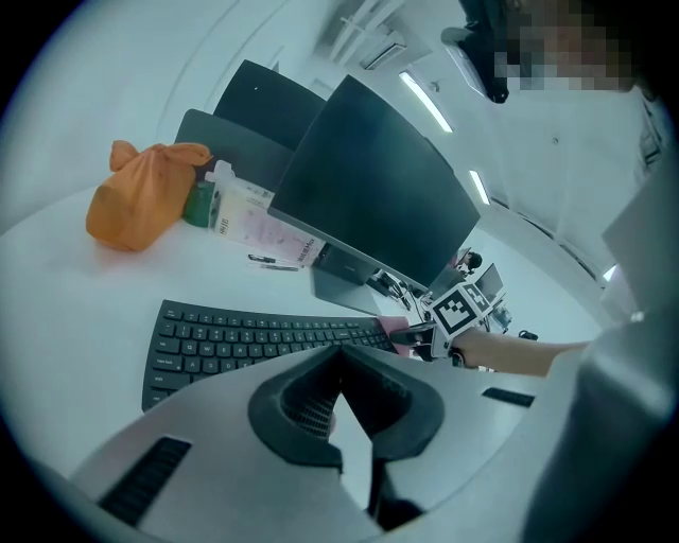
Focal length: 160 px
What's the z-distance of pixel x=430, y=269 from the camera? (in mm)

480 mm.

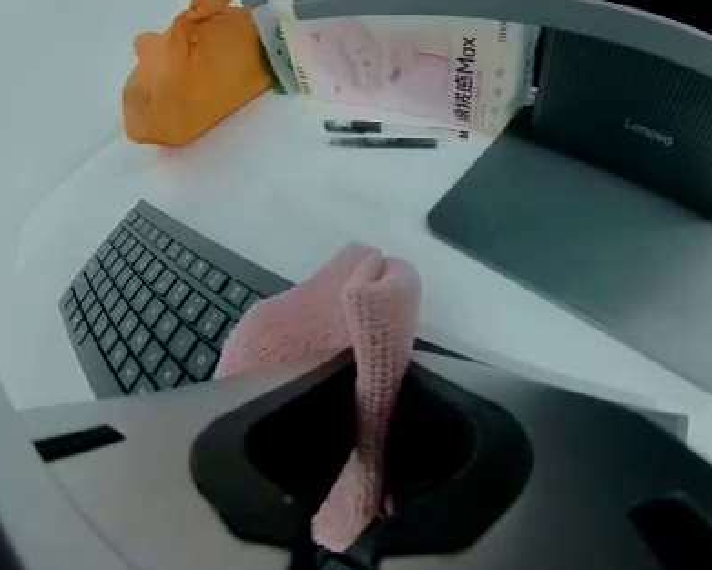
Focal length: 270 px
What's the z-distance of pixel x=354, y=184 from the camera? (in mm)

208 mm.

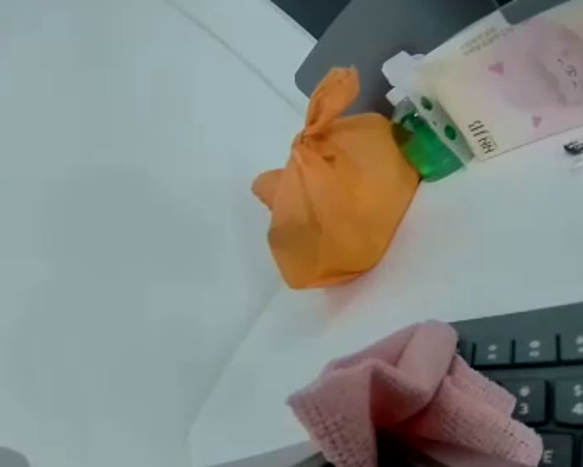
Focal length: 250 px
What's the z-distance of pixel x=145, y=260 from the camera? (in mm)

527 mm.

